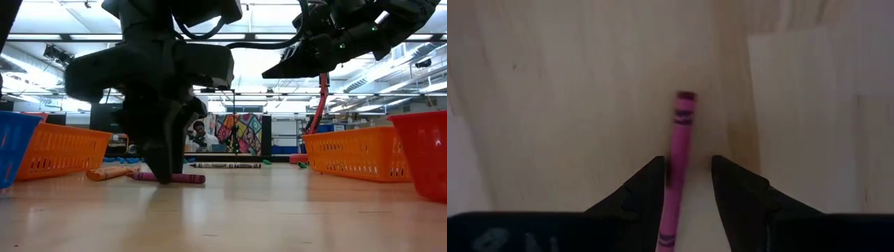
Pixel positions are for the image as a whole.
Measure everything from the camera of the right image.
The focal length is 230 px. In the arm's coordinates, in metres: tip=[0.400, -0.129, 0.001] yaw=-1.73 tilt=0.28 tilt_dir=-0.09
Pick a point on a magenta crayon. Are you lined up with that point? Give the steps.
Magenta crayon: pixel (681, 157)
Spot straight below the gripper: (692, 167)
Gap right in the image ~ -0.006 m
Gap up in the image ~ 0.006 m
Image right, in the arm's axes = (cos(yaw), sin(yaw)) = (cos(-1.73), sin(-1.73)) = (-0.159, -0.987)
Image up, in the arm's axes = (-sin(yaw), cos(yaw)) = (0.987, -0.159)
Move = gap right * image right + gap up * image up = -0.006 * (-0.159, -0.987) + 0.006 * (0.987, -0.159) = (0.007, 0.005) m
New position = tip + move = (0.400, -0.129) + (0.007, 0.005) = (0.407, -0.124) m
Distance to move = sqrt(0.007**2 + 0.005**2) = 0.009 m
Lined up (within 0.02 m)? 0.009 < 0.02, so yes
